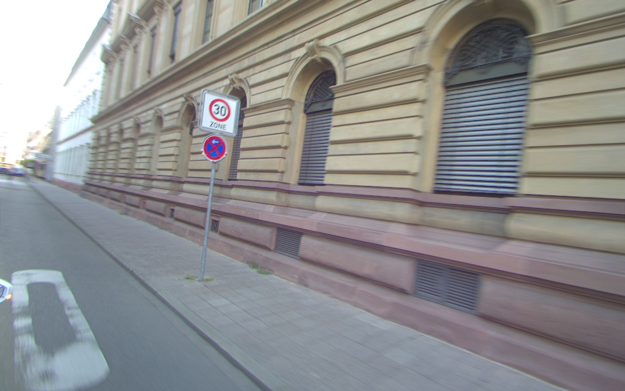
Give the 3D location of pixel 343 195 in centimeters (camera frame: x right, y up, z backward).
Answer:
(53, 16, -568)

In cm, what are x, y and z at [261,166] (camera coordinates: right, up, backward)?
(-125, 85, -761)

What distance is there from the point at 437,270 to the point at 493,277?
692mm

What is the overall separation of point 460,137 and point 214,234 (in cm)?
645

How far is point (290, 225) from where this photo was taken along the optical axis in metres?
6.43

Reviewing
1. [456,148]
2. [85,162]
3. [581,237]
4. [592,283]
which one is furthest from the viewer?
[85,162]

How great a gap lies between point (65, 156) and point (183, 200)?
1539 inches

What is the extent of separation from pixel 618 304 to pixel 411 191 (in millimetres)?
2437

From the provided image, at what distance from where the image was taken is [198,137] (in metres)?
10.5

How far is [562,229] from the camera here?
133 inches

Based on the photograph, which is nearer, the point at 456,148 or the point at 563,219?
the point at 563,219

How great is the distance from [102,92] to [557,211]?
30.0 metres

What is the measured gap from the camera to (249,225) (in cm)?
744

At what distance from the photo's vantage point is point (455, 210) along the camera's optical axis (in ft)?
15.0

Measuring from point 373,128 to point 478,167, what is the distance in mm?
1715

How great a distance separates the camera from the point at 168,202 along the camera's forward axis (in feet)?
38.1

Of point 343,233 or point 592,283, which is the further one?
point 343,233

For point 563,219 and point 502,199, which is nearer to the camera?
point 563,219

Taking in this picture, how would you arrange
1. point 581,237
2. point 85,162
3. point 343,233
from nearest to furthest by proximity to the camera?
1. point 581,237
2. point 343,233
3. point 85,162

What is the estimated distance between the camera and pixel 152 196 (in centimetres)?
1297

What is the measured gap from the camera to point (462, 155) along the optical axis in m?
4.74

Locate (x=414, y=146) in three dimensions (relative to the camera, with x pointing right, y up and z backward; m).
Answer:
(1.52, 0.84, -4.85)

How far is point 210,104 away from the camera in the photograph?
5.44 meters
